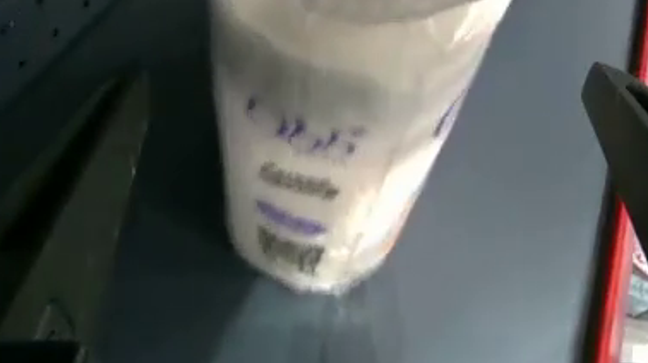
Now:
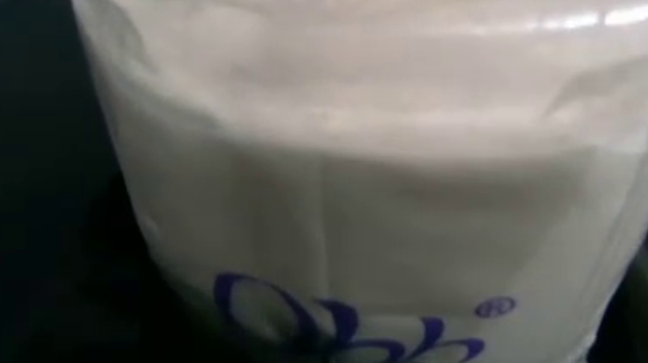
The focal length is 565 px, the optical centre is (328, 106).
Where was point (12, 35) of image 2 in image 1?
out of view
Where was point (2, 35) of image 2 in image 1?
out of view
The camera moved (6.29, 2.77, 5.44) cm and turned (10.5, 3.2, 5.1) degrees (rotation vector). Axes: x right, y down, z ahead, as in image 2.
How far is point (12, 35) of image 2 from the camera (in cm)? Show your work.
Same point in image 1: out of view, so can't triangulate
Depth by eye ≈ 30.7 cm
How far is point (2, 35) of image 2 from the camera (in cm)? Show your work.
Same point in image 1: out of view, so can't triangulate
Depth by eye ≈ 30.7 cm
